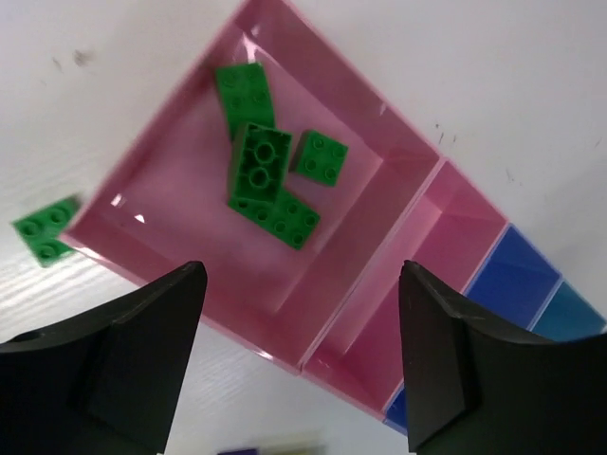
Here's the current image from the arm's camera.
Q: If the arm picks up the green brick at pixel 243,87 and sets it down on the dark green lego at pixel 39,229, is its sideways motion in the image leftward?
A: Yes
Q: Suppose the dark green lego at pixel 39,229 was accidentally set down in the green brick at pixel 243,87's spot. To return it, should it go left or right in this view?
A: Left
